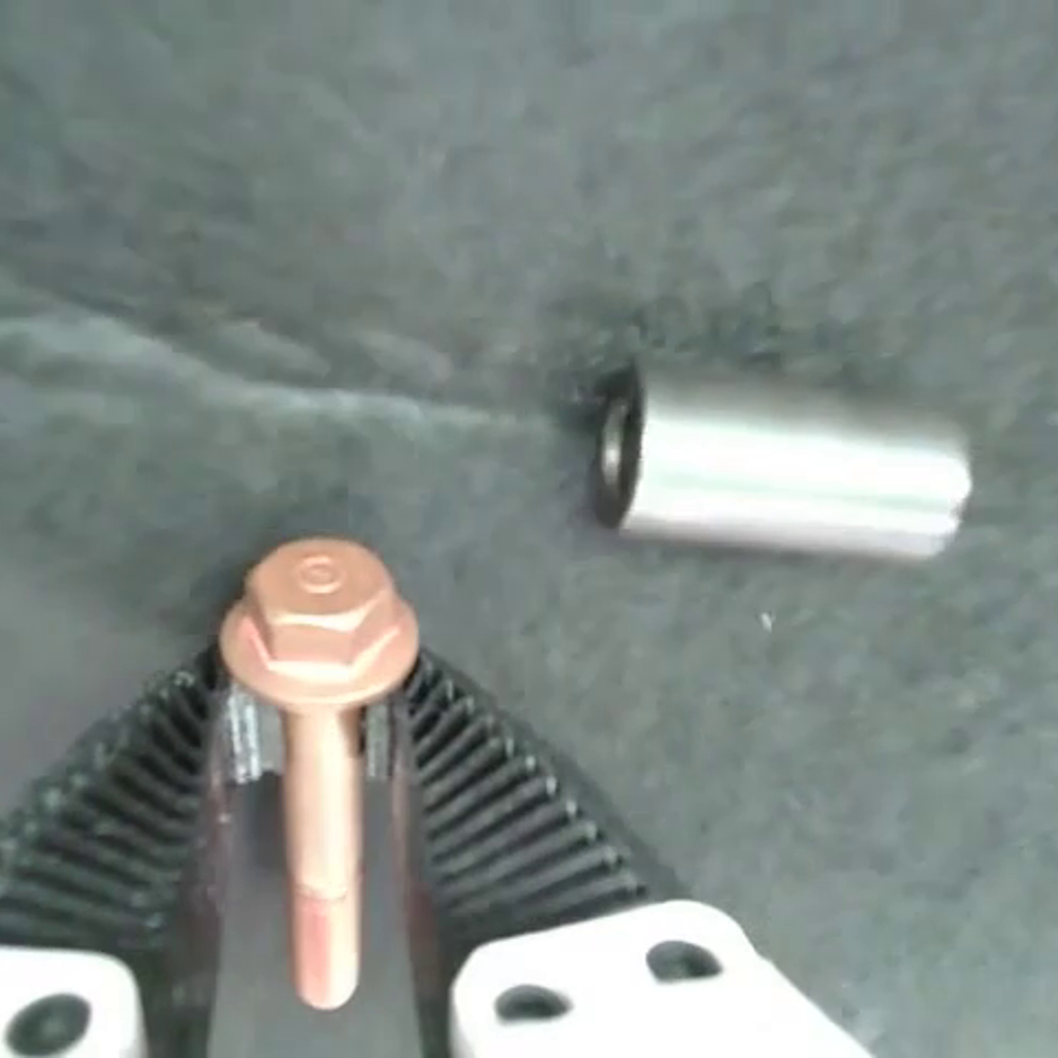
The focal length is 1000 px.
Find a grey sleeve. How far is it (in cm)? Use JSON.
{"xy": [787, 463], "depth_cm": 10.6}
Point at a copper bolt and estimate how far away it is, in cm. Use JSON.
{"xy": [314, 823], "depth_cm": 12.4}
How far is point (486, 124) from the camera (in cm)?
9.4
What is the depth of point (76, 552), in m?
0.121
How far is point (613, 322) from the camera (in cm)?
10.4
